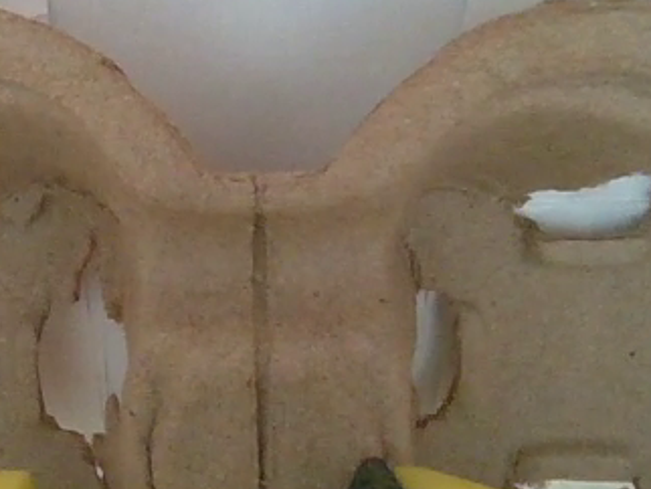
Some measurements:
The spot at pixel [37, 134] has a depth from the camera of 8.6 cm.
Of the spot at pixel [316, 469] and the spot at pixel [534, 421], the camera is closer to the spot at pixel [316, 469].
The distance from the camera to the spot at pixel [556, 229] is 11.6 cm.
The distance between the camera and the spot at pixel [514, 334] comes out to 11.5 cm.
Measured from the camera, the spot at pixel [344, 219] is 8.9 cm away.
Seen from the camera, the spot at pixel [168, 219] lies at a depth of 8.5 cm.
